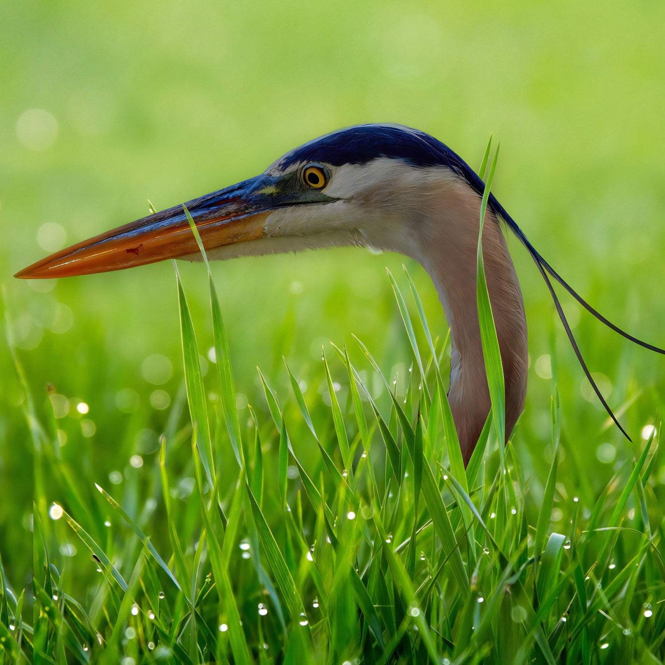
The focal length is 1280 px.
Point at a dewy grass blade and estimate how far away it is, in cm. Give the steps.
Pixel: (489, 328)
Opposite edges: (497, 147), (503, 467)
Size in pixels = sqrt((503 - 497)**2 + (467 - 147)**2) = 320 px
True size ~ 17.0 cm
Distance = focal length * true size / size in pixels = 1280 * 17.0 / 320 = 68.0 cm
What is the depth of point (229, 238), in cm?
82.2
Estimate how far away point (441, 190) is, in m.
0.766
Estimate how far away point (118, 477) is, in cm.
98.1
